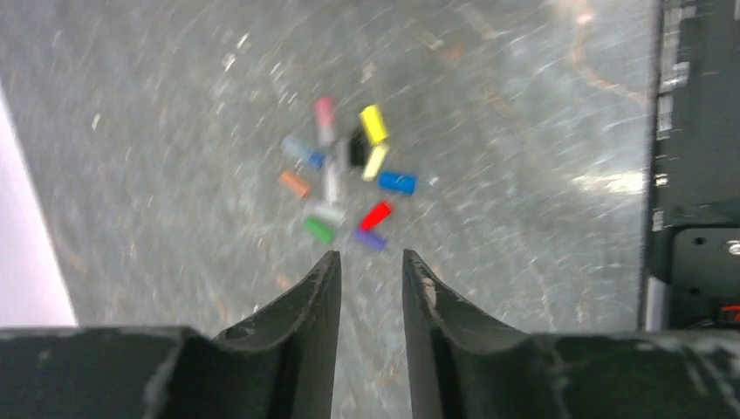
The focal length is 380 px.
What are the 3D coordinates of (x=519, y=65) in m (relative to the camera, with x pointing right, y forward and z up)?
(0.110, 0.287, 0.111)

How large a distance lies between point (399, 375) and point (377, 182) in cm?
20.7

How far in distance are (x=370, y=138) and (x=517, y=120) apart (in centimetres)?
12.4

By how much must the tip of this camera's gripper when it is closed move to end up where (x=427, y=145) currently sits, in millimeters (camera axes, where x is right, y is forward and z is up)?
(46, 175, 75)

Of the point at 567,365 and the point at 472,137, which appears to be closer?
the point at 567,365

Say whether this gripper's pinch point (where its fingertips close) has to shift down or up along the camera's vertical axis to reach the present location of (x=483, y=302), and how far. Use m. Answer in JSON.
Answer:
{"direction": "down", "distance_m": 0.065}

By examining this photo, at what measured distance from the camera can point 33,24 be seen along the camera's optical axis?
0.43 meters

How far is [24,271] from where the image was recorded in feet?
1.70

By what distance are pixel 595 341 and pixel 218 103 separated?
40.5 centimetres

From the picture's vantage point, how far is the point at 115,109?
1.384 feet

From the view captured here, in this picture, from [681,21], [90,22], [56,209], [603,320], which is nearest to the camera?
[681,21]

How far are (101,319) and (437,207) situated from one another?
506mm

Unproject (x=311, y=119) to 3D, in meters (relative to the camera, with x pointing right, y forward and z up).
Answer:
(-0.059, 0.351, 0.085)

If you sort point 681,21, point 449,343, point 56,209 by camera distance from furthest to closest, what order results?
point 56,209, point 681,21, point 449,343

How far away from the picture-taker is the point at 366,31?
1.037 feet

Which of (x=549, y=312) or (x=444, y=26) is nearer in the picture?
(x=444, y=26)

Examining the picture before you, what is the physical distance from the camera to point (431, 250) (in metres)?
0.35

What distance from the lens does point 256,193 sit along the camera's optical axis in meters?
0.39

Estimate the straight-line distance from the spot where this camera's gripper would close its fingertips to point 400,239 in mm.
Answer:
208

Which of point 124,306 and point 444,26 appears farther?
point 124,306

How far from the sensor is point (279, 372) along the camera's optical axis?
6.0cm

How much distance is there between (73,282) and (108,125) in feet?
0.82

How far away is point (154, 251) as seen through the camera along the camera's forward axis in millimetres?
460

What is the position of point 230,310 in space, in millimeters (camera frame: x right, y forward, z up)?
(-172, 445, -118)

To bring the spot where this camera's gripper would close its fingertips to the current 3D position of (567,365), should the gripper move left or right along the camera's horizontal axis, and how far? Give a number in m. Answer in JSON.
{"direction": "right", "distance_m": 0.019}

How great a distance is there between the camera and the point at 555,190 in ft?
0.99

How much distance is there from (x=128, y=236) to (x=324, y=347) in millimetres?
465
